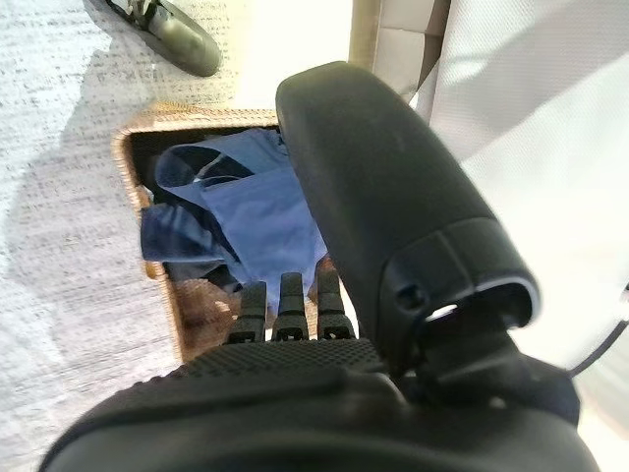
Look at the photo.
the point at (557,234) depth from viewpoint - 40 centimetres.
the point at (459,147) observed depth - 38 centimetres.
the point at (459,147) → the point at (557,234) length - 18 centimetres.
